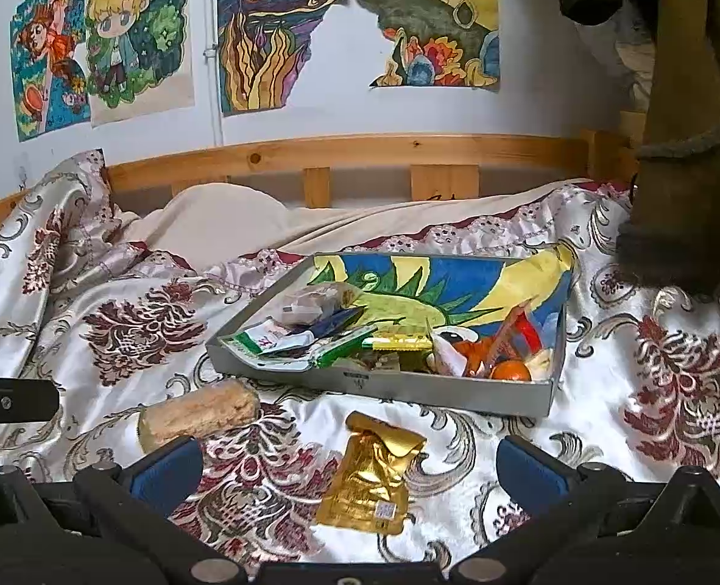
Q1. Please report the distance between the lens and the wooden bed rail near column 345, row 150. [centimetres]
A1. 75.9

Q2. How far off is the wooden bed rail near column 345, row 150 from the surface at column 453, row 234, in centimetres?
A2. 25.1

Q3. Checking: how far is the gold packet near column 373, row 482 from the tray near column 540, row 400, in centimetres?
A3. 14.2

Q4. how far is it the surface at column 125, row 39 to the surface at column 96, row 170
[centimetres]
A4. 29.3

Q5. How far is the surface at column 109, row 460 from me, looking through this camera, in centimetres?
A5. 32.5

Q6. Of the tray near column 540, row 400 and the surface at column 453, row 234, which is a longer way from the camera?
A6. surface at column 453, row 234

